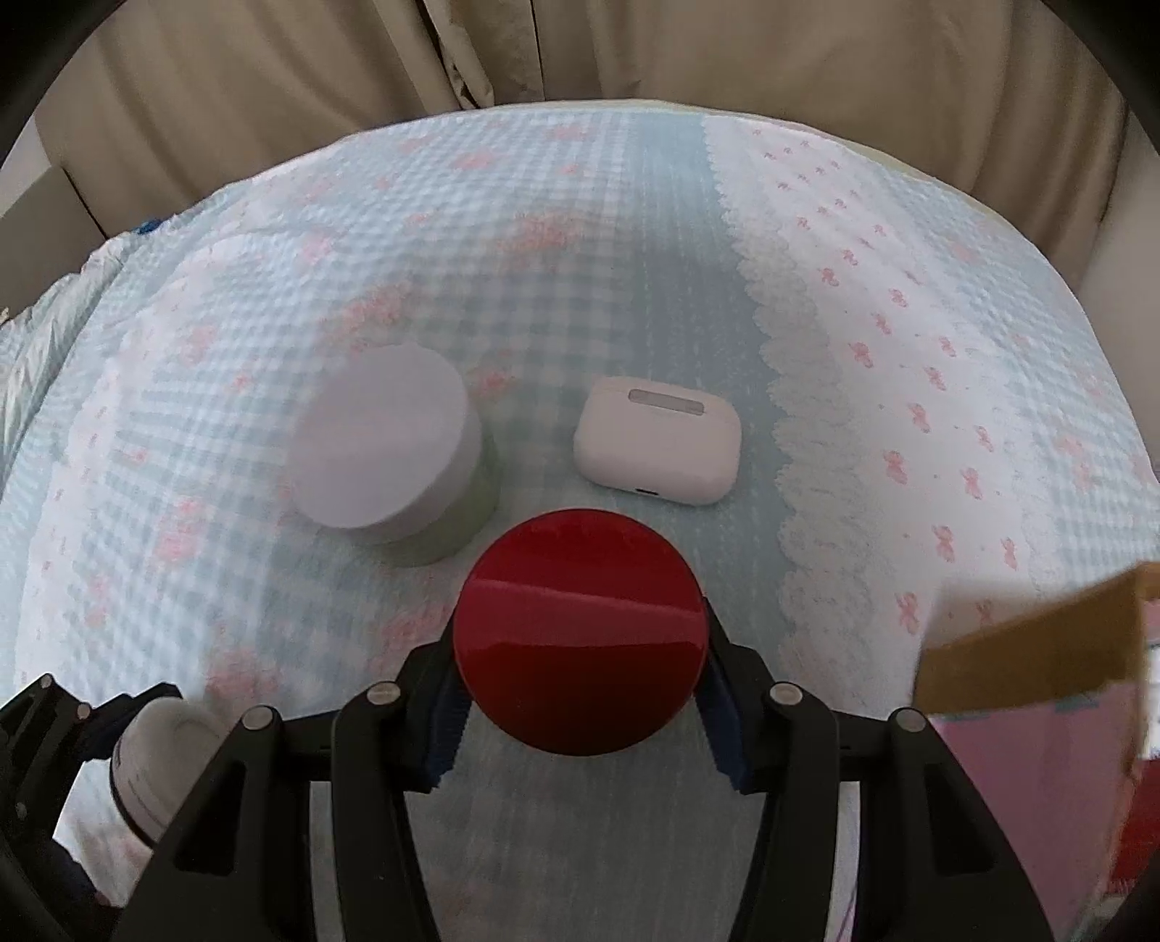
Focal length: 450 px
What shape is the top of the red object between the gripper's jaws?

Round

Which is at a greater distance from the camera, the item at pixel column 395, row 452 or the round red lid at pixel column 580, row 630?

the item at pixel column 395, row 452

What's the white earbud case at pixel column 656, row 450's width?

5.7 centimetres

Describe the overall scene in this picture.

A black two-jawed gripper is holding a round, shiny red object over a light blue and white cloth with checks, pink prints and lace-like trim. A white-topped container and a white earbud case rest on the cloth, and part of an open pink box shows at the lower right. Beige curtains hang in the background.

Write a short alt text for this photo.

A black gripper holds a round red object above a pale blue patterned cloth with a white earbud case and a white-topped container on it.

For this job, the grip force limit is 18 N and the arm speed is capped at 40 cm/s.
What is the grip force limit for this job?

The grip force limit is 18 N.

